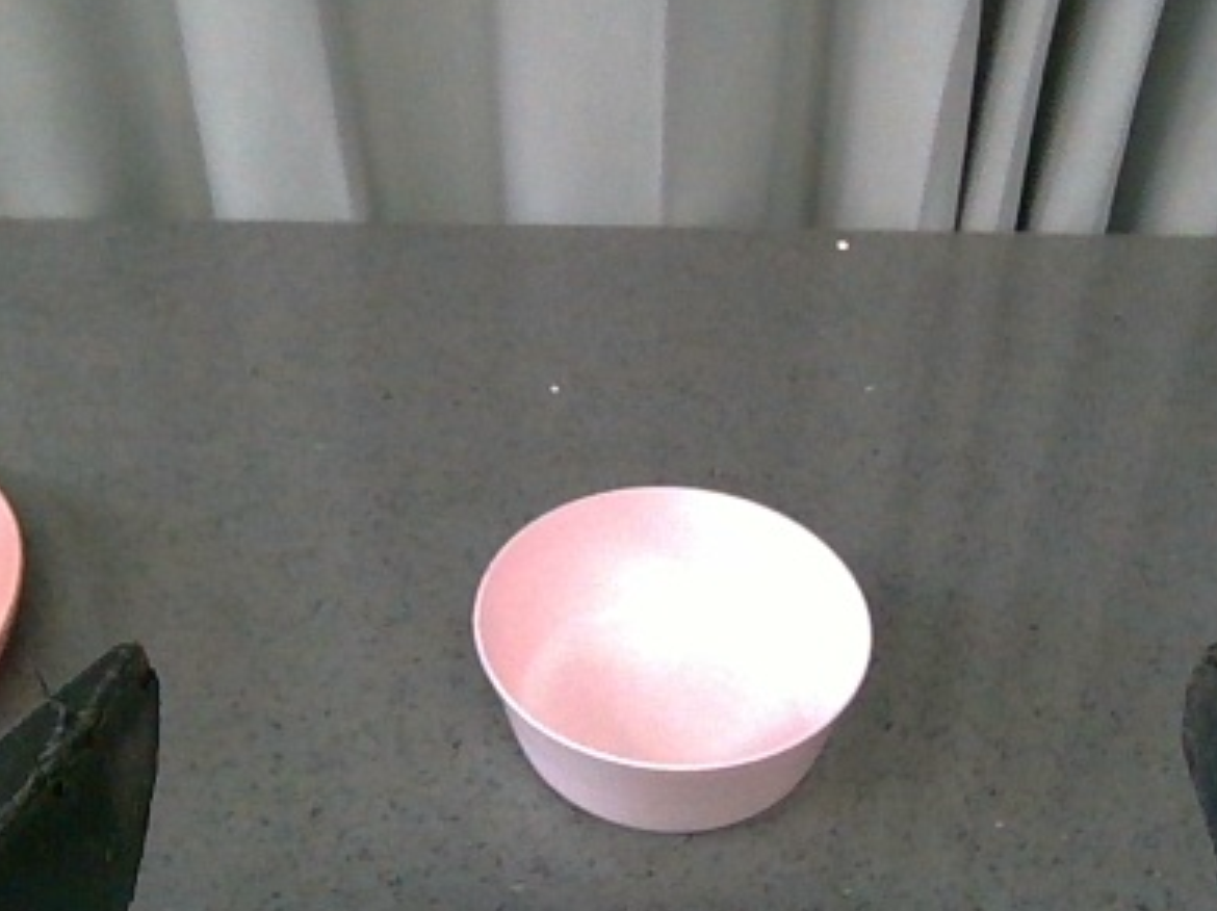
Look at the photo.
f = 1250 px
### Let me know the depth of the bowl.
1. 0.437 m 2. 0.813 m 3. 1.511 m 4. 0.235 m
1

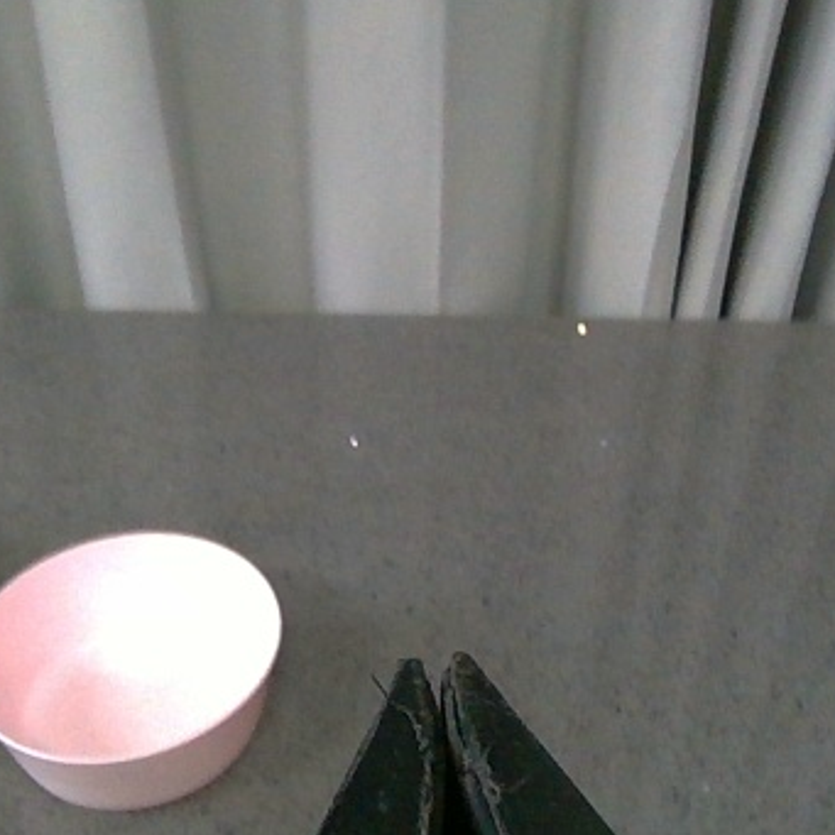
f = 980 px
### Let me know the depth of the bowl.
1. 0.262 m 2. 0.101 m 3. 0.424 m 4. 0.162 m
3

